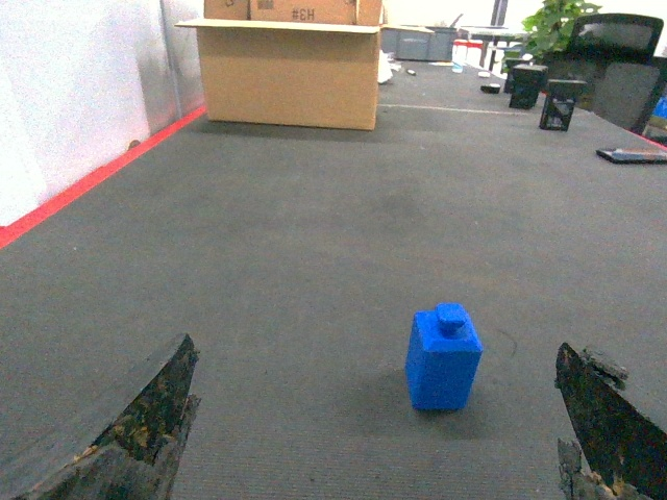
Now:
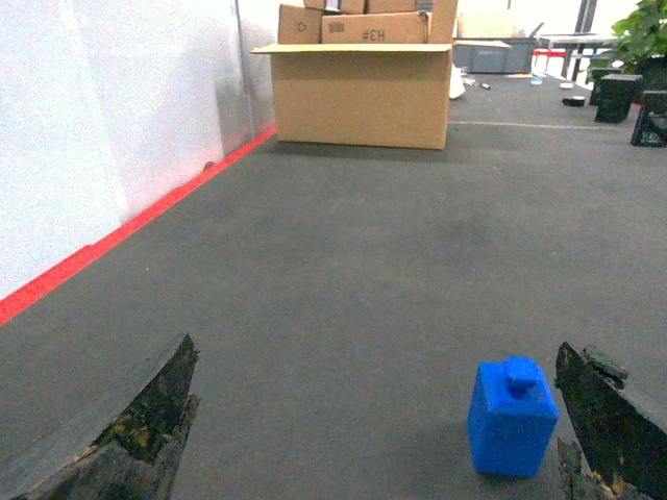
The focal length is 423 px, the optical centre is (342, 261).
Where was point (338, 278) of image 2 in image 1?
[277, 250]
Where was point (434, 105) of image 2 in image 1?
[363, 87]
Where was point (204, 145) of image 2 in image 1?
[128, 122]
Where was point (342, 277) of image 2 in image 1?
[282, 249]
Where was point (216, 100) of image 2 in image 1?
[139, 75]
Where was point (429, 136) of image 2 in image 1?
[360, 118]
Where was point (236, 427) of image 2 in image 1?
hidden
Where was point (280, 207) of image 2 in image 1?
[215, 185]
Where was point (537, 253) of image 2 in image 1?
[461, 223]
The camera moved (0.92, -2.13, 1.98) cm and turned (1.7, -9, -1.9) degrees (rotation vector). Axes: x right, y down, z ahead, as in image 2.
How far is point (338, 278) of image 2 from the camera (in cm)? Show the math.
In image 1: (277, 250)
Lens distortion: small
Without the rotation = (277, 250) rotated by (-1.7, 9, 1.9) degrees = (344, 262)
Shift in y = 262 − 278 = -16 px
Pixels from centre = 262 − 261 = 1 px
Depth = (focal length × move down − pixels from centre × move ahead) / shift = (423 × (-2.13) − 1 × 1.98) / (-16) = (-900.99 − 1.98) / (-16) = -902.97 / (-16) = 56.4 cm
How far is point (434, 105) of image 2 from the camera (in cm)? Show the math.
In image 1: (363, 87)
Lens distortion: small
Without the rotation = (363, 87) rotated by (-1.7, 9, 1.9) degrees = (436, 100)
Shift in y = 100 − 105 = -5 px, too small to triangulate
Depth ≈ 103.5 cm
